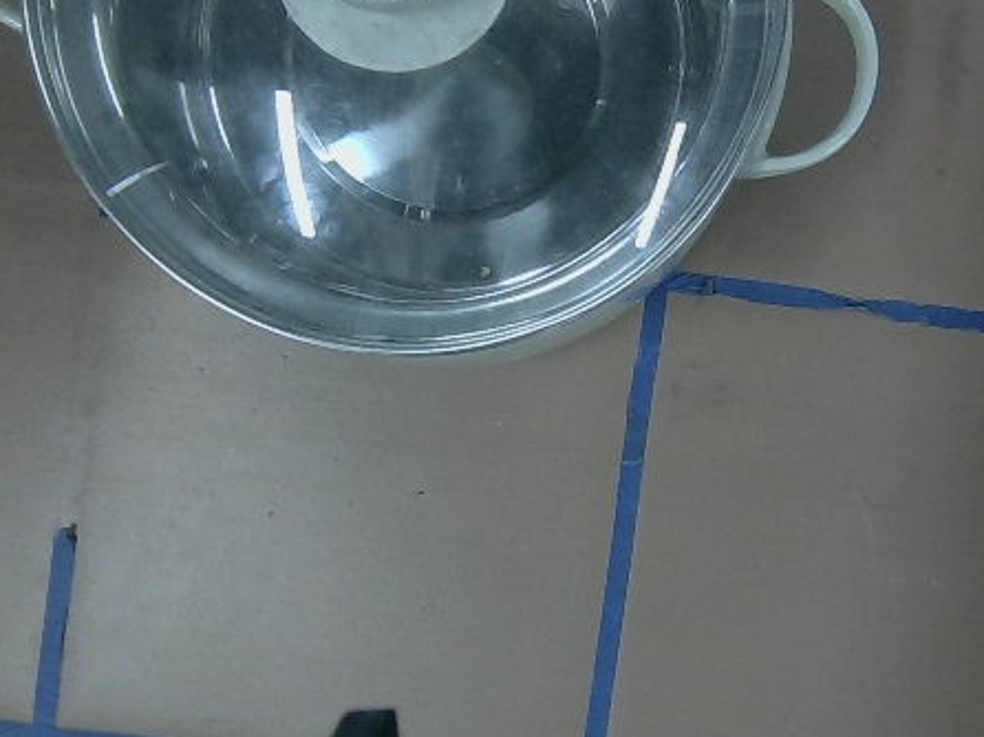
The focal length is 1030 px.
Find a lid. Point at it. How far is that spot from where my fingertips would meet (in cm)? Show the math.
Where the fingertips would meet: at (704, 724), depth ≈ 16.0 cm
Lid: at (415, 91), depth ≈ 41.5 cm
Forward = object depth - fingertip depth = 41.5 - 16.0 = 25.5 cm
Right of the fingertips ≈ -9.8 cm
Down from the fingertips ≈ -16.4 cm
Total distance = √(forward² + right² + down²) = √(25.5² + (-9.8)² + (-16.4)²) = 31.9 cm
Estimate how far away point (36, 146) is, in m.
0.451
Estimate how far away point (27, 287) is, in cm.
45.2
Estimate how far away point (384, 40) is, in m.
0.286
